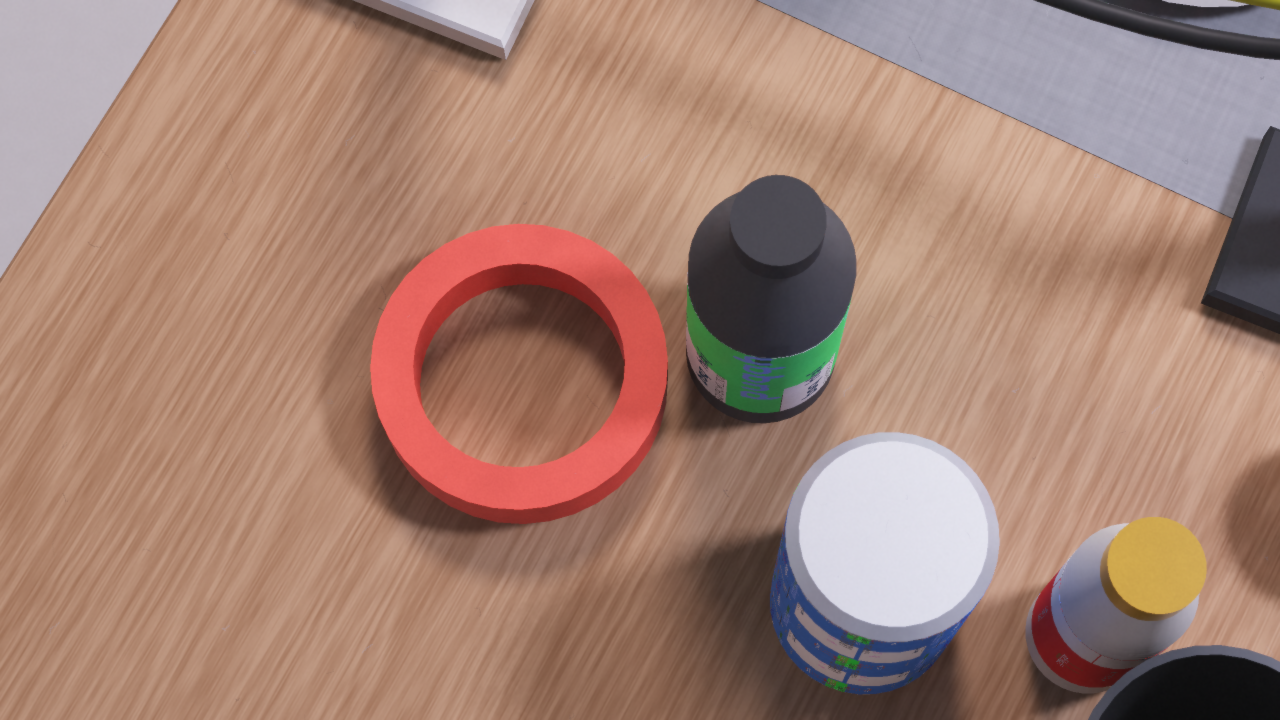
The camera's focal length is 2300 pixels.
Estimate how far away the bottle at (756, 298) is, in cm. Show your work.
Physical size ≈ 5.3 cm
Endpoints: (687, 296), (850, 301)
Size in pixels = √((850 - 687)² + (301 - 296)²) = 163 px
Depth = focal length × physical size / size in pixels = 2300 × 5.3 / 163 = 74.8 cm
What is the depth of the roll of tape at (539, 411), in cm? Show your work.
Physical size ≈ 10.9 cm
Endpoints: (458, 238), (585, 507)
Size in pixels = √((585 - 458)² + (507 - 238)²) = 297 px
Depth = focal length × physical size / size in pixels = 2300 × 10.9 / 297 = 84.4 cm
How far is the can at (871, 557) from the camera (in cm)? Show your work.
Physical size ≈ 6.4 cm
Endpoints: (791, 500), (963, 622)
Size in pixels = √((963 - 791)² + (622 - 500)²) = 211 px
Depth = focal length × physical size / size in pixels = 2300 × 6.4 / 211 = 69.8 cm
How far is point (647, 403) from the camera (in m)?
0.820
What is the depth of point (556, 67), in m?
0.883
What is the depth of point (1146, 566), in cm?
69.8
